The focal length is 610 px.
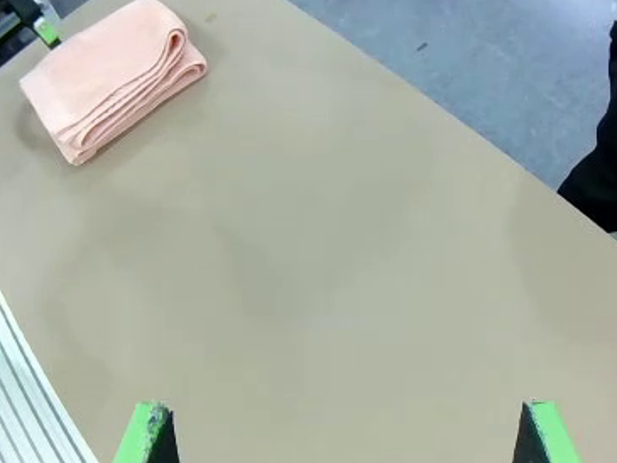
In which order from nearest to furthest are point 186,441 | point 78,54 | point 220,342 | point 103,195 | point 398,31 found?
1. point 186,441
2. point 220,342
3. point 103,195
4. point 78,54
5. point 398,31

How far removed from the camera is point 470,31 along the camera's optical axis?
79.00 inches

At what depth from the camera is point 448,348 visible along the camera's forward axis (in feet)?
2.01

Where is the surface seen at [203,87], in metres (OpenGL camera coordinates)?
(-0.152, 0.209, -0.857)

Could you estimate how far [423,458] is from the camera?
1.851 ft

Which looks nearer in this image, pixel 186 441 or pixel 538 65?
pixel 186 441

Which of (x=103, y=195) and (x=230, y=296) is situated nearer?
(x=230, y=296)

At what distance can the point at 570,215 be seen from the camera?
25.99 inches

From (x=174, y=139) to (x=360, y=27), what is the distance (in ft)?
4.80

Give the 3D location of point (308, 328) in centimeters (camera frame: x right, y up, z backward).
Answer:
(0.0, -10.5, -65.3)

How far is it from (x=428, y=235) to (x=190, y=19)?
1.781 ft

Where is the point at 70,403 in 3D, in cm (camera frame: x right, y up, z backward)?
(-28.2, -20.0, -66.2)

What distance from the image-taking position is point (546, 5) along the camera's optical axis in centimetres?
201.0

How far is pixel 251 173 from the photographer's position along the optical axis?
766 millimetres

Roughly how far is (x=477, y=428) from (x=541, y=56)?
1.67 m

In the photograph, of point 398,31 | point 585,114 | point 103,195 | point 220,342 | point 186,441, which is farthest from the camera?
point 398,31

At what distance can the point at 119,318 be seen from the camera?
0.70m

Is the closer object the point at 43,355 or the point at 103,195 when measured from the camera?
the point at 43,355

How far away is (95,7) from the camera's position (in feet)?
3.32

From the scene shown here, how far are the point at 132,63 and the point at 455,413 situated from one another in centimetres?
63.5

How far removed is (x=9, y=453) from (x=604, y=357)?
0.82 meters

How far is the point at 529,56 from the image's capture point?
191.2 cm

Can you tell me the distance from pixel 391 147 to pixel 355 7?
62.62 inches
